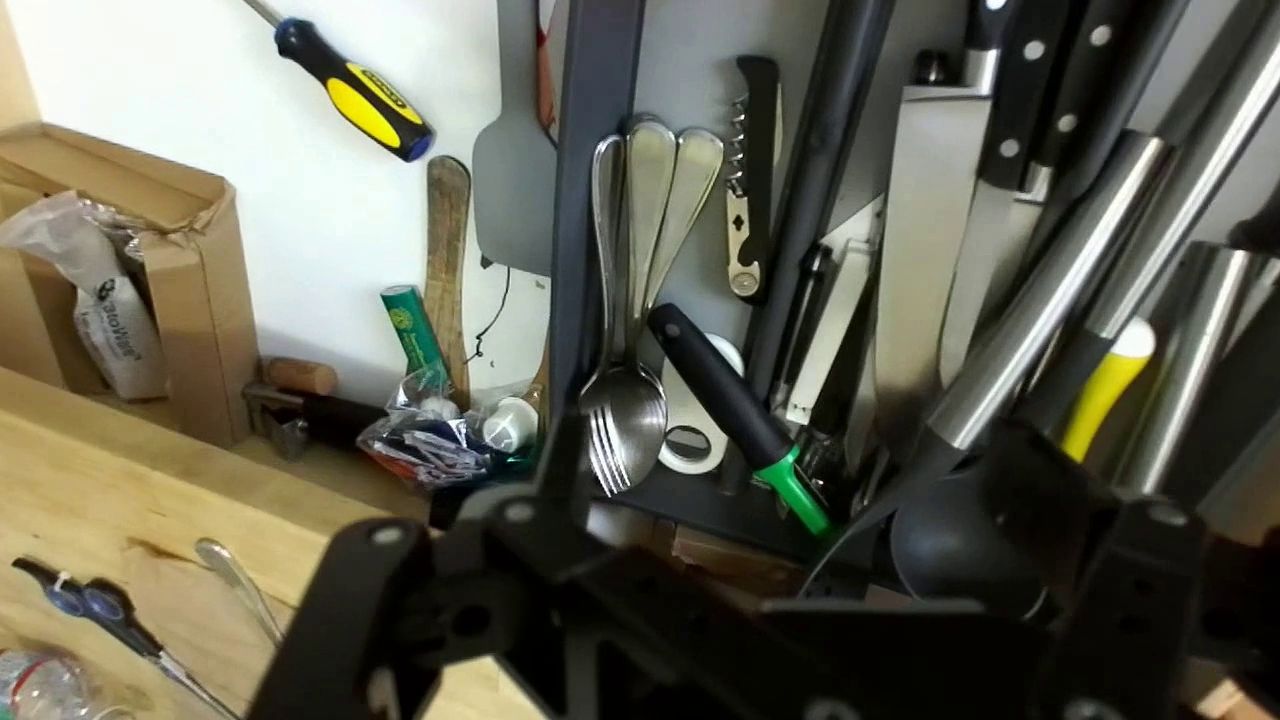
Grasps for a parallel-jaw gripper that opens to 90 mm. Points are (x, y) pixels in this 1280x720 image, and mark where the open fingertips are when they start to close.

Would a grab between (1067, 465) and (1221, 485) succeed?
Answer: Yes

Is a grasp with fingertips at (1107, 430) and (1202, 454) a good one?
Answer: Yes

